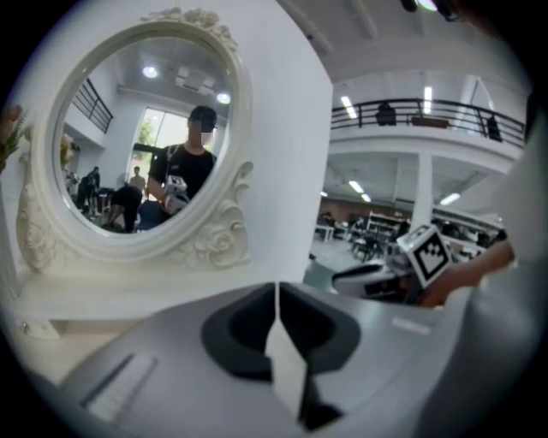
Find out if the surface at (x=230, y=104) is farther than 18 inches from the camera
Nope
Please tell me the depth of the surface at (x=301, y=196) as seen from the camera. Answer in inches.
23.4 inches
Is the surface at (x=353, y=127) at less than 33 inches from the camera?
Nope
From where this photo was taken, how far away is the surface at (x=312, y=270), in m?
2.383 meters
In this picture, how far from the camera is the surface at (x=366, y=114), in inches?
80.6 inches
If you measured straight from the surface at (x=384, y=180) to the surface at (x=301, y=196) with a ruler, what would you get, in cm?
390.6 centimeters
